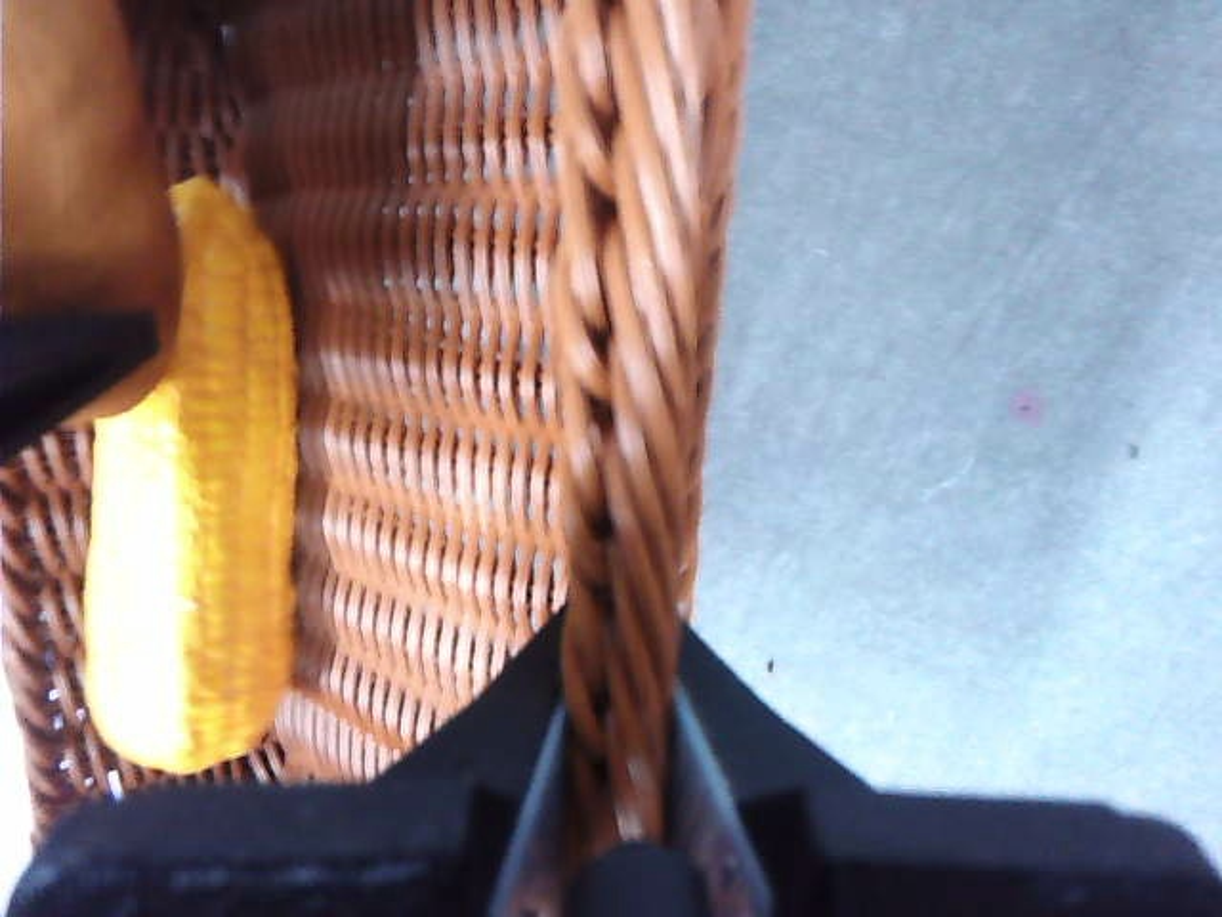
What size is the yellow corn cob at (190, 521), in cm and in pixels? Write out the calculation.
Real size ≈ 13.4 cm
Edge pixels: (185, 772), (197, 178)
Size in pixels = √((197 − 185)² + (772 − 178)²) = 594 px
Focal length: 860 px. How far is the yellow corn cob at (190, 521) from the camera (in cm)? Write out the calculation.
Depth = focal length × real size / size in pixels = 860 × 13.4 / 594 = 19.4 cm
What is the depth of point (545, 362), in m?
0.17
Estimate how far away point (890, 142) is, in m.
0.30
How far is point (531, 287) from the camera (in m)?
0.17
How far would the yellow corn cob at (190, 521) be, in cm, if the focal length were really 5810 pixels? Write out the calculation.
Depth = focal length × real size / size in pixels = 5810 × 13.4 / 594 = 131.1 cm
